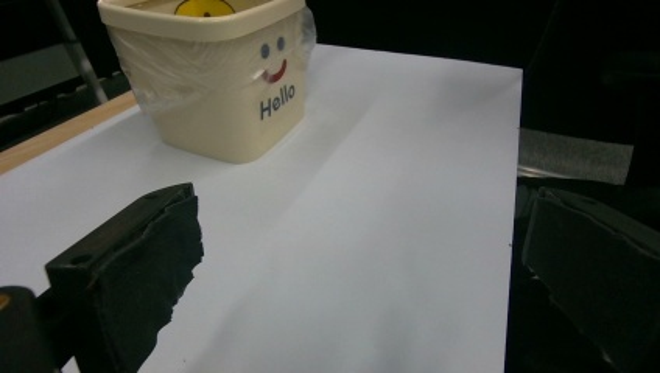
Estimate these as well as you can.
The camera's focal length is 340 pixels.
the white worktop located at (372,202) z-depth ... 12.4 inches
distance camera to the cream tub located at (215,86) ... 12.2 inches
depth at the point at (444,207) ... 12.1 inches
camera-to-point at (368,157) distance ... 14.6 inches
